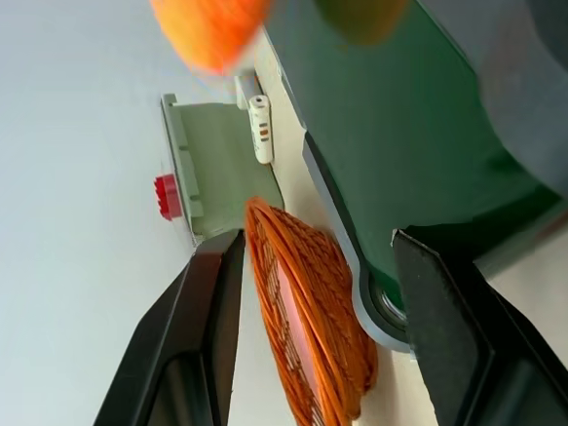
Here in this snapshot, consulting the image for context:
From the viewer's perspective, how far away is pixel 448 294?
0.071 meters

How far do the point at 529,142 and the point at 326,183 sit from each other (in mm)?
88

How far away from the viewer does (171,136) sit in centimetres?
55.8

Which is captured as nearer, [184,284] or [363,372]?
[184,284]

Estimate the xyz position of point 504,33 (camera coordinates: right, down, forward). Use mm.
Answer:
(39, -32, 68)

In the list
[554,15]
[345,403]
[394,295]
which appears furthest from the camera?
[345,403]

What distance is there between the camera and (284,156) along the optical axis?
1.510 feet

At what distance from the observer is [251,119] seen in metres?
0.498

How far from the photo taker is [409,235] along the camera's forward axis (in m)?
0.094

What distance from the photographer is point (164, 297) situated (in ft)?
0.235

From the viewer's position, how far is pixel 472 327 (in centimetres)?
6.5

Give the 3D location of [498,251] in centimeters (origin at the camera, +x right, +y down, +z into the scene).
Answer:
(4.1, 0.8, 7.3)

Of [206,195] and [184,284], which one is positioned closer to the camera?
[184,284]

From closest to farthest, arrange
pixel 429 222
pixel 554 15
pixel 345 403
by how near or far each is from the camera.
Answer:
pixel 554 15
pixel 429 222
pixel 345 403

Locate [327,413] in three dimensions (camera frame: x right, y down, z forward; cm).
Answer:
(3.1, 14.4, 27.2)

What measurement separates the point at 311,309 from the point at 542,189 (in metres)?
0.219

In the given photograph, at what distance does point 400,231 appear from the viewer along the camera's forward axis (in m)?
0.100

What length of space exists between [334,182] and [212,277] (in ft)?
0.271

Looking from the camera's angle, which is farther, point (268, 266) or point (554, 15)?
point (268, 266)

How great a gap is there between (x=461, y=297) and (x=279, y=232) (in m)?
0.237

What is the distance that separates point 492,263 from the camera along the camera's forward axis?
77 millimetres

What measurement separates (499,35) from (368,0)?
4.3cm

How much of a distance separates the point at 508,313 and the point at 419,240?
0.025 metres
